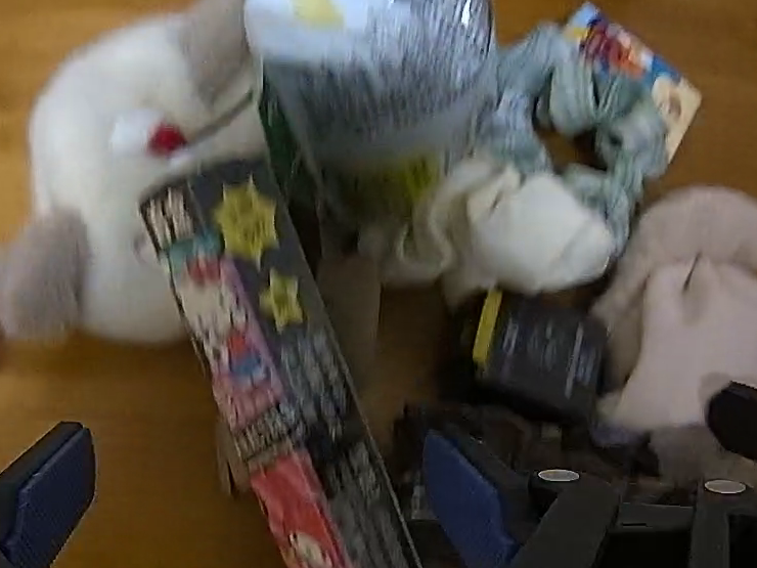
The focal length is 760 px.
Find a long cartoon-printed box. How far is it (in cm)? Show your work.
Location: (220, 229)
Edges: (236, 447), (355, 399)
Apparent size = √((355 - 236)² + (447 - 399)²) = 128 px
True size ≈ 2.8 cm
Depth = focal length × true size / apparent size = 760 × 2.8 / 128 = 16.6 cm
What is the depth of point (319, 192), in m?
0.203
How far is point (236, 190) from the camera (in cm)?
16.4
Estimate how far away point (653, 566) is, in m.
0.085
